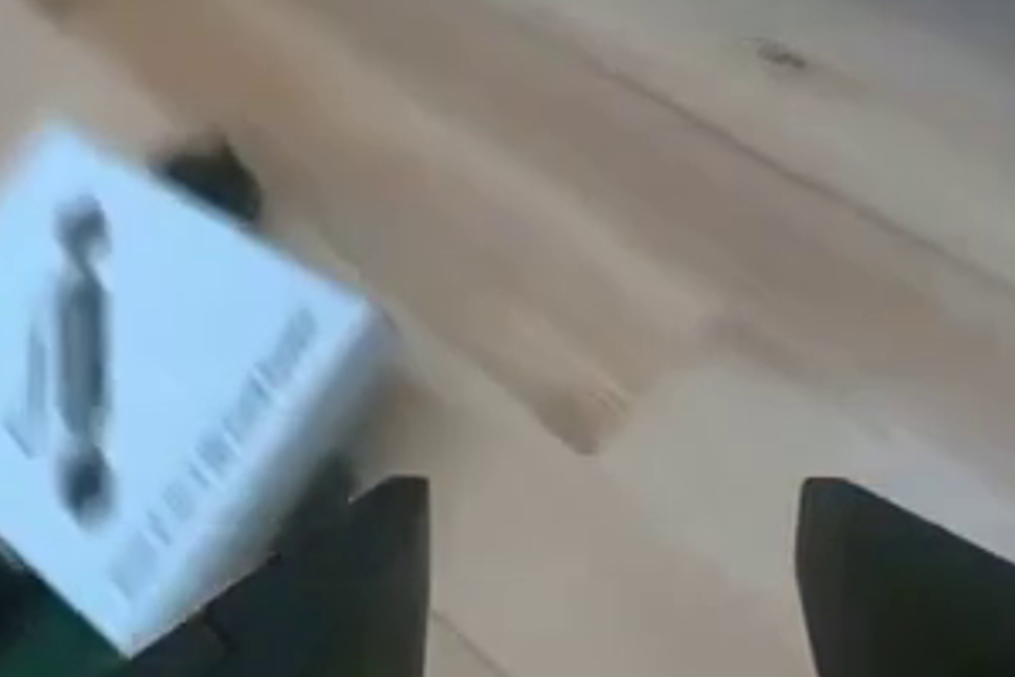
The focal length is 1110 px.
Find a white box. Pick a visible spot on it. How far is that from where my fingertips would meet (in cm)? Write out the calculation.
Where the fingertips would meet: pixel (622, 518), depth ≈ 10.9 cm
White box: pixel (214, 404), depth ≈ 23.1 cm
Forward = object depth - fingertip depth = 23.1 - 10.9 = 12.2 cm
Right of the fingertips ≈ -7.4 cm
Down from the fingertips ≈ -0.3 cm
Total distance = sqrt(forward^2 + right^2 + down^2) = sqrt(12.2^2 + (-7.4)^2 + (-0.3)^2) = 14.3 cm
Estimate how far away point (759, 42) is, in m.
0.267
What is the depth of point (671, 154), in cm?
26.1
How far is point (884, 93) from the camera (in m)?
0.249
